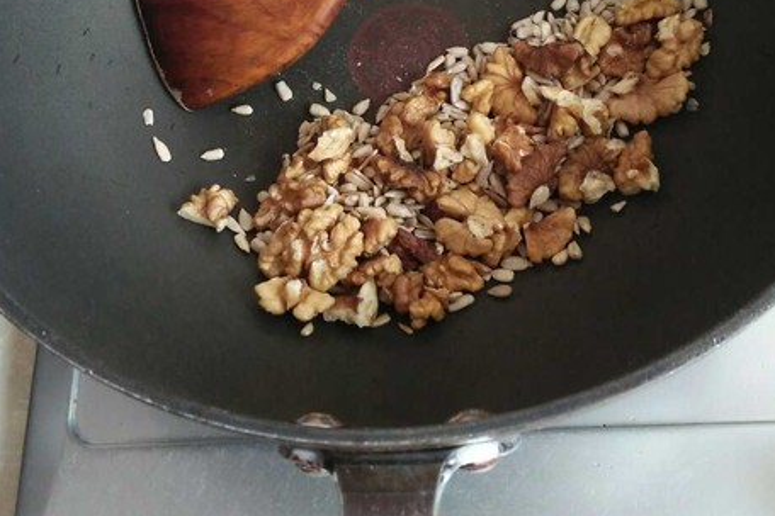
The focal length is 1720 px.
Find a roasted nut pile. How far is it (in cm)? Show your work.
Position in the image: (471, 165)
Edge pixels: (257, 287), (711, 17)
Span in pixels = sqrt((711 - 257)**2 + (287 - 17)**2) = 528 px
Physical span ~ 16.1 cm
Distance = focal length * physical span / span in pixels = 1720 * 16.1 / 528 = 52.4 cm
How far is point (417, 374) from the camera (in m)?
0.492
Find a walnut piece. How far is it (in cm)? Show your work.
Position in the image: (315, 246)
Edge pixels: (259, 263), (362, 233)
Span in pixels = sqrt((362 - 259)**2 + (263 - 233)**2) = 107 px
Physical span ~ 3.2 cm
Distance = focal length * physical span / span in pixels = 1720 * 3.2 / 107 = 51.4 cm
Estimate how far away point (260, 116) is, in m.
0.555
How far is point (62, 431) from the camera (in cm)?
50.8
